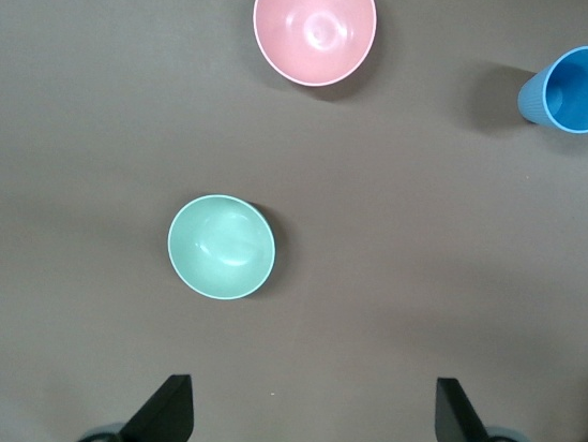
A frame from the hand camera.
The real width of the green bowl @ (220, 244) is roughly 133 mm.
